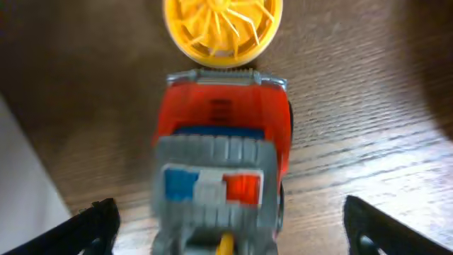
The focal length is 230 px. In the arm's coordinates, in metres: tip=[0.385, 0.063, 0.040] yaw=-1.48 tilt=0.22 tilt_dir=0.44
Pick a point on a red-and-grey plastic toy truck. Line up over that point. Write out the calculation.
Red-and-grey plastic toy truck: at (221, 142)
Where the gripper would land: (223, 211)
Offset right in the image ≈ 0.000 m
Offset up in the image ≈ 0.034 m
Image right, in the arm's axes = (cos(yaw), sin(yaw)) = (cos(-1.48), sin(-1.48)) = (0.091, -0.996)
Image up, in the arm's axes = (-sin(yaw), cos(yaw)) = (0.996, 0.091)
Move = offset right × image right + offset up × image up = 0.000 × (0.091, -0.996) + 0.034 × (0.996, 0.091) = (0.034, 0.003) m
New position = tip + move = (0.385, 0.063) + (0.034, 0.003) = (0.419, 0.066) m
Distance to move = √(0.034² + 0.003²) = 0.034 m
Lined up before moving (within 0.02 m)? 0.034 ≥ 0.02, so no
